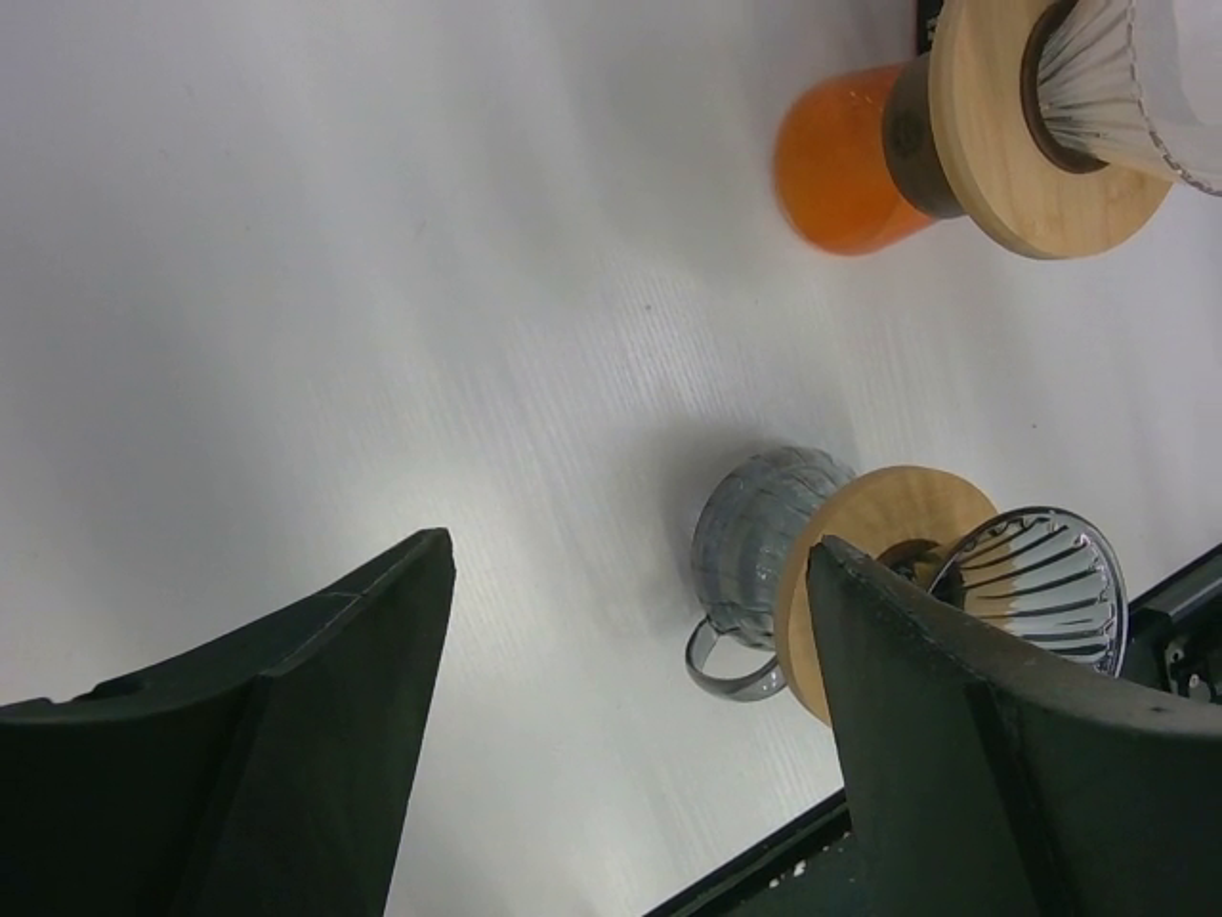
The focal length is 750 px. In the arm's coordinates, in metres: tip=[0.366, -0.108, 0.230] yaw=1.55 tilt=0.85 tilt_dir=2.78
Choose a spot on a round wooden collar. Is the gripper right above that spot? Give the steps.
Round wooden collar: at (888, 507)
Going straight down, the gripper lands at: (469, 465)
Offset right in the picture ≈ 0.153 m
Offset up in the picture ≈ -0.014 m
Picture right, in the arm's axes = (cos(yaw), sin(yaw)) = (cos(1.55), sin(1.55)) = (0.021, 1.000)
Picture up, in the arm's axes = (-sin(yaw), cos(yaw)) = (-1.000, 0.021)
Move = offset right · picture right + offset up · picture up = 0.153 · (0.021, 1.000) + (-0.014) · (-1.000, 0.021) = (0.017, 0.153) m
Goal = tip + move = (0.366, -0.108) + (0.017, 0.153) = (0.383, 0.045) m
Length of the move = √(0.017² + 0.153²) = 0.154 m
Lined up (within 0.02 m)? 0.154 ≥ 0.02, so no
